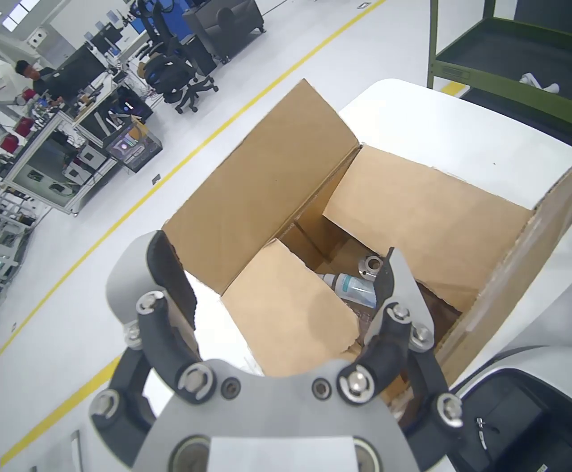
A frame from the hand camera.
**Question:** Which is closer to where the photo was taken from, the metal fitting near (370, 266) or the surface at (199, 110)?
**Answer:** The metal fitting near (370, 266)

**Question:** what is distance of the surface at (130, 159) to the camera
**Answer:** Approx. 2.40m

**Question:** Distance of the surface at (92, 208) from the lens?
**Answer:** Approx. 2.63m

**Question:** Can you tell how far the surface at (143, 98) is from the camera?
**Answer:** Approx. 3.44m

